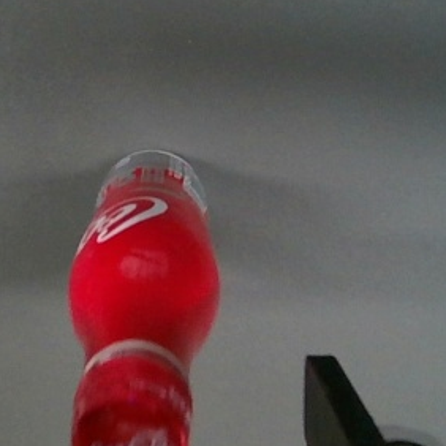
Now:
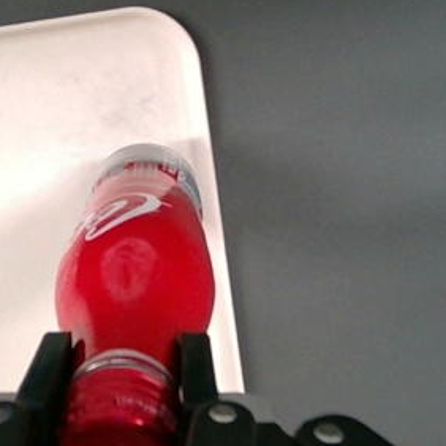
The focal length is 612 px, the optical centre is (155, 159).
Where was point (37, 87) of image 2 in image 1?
out of view
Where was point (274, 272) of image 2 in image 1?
out of view
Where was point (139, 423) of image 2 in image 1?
moved
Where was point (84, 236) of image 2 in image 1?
moved
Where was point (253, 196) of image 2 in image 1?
out of view
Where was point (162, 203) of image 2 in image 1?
moved
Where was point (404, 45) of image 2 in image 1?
out of view
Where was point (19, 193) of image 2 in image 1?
out of view
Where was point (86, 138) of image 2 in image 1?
out of view
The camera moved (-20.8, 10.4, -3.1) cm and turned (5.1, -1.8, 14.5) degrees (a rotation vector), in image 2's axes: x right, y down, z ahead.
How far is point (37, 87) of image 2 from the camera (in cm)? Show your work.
In image 1: out of view, so can't triangulate
Estimated depth: about 33.5 cm
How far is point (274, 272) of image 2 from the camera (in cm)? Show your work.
In image 1: out of view, so can't triangulate
Estimated depth: about 35.2 cm
